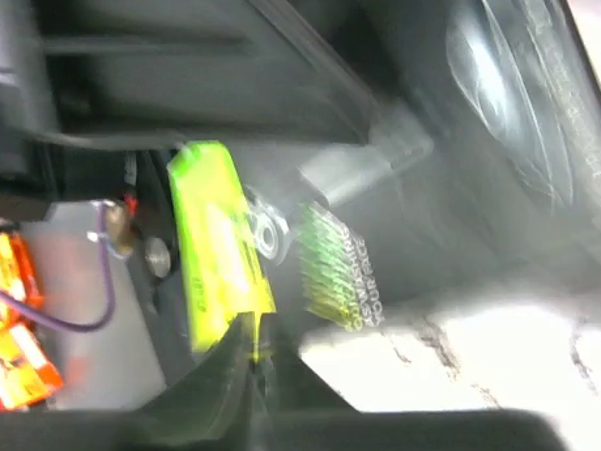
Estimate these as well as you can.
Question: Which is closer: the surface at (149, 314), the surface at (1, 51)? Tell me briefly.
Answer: The surface at (1, 51) is closest.

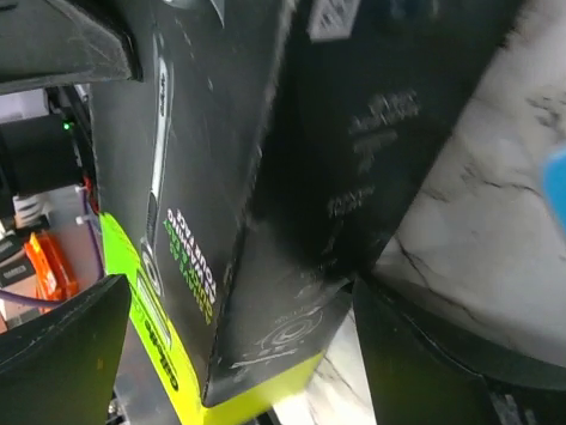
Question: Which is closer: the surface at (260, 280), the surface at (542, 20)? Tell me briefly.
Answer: The surface at (542, 20) is closest.

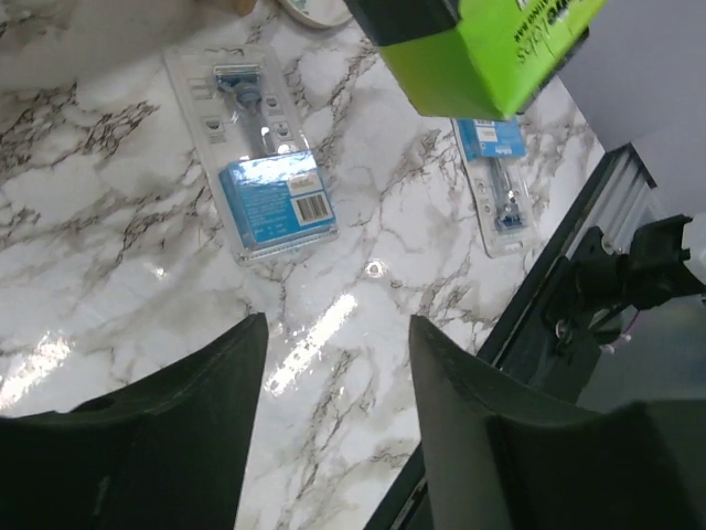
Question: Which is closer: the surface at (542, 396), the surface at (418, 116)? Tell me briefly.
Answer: The surface at (542, 396) is closest.

